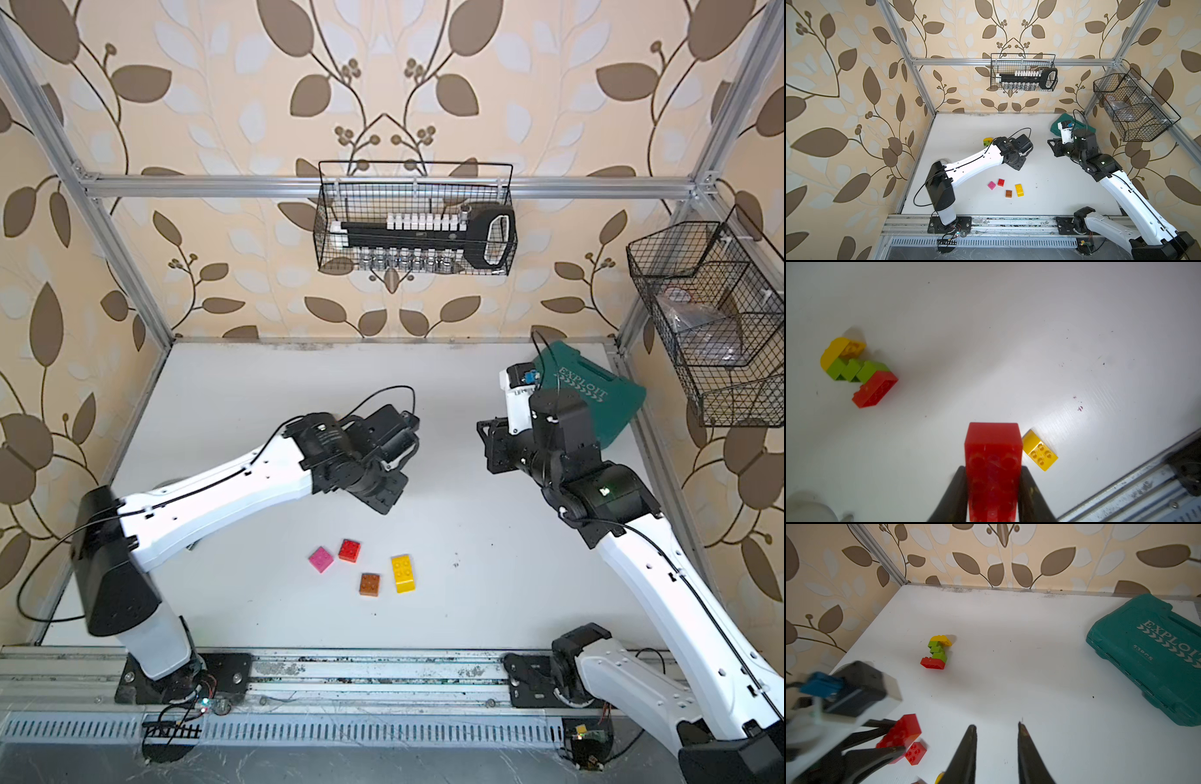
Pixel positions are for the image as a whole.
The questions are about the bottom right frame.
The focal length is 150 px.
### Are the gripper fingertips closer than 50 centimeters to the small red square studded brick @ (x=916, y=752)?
yes

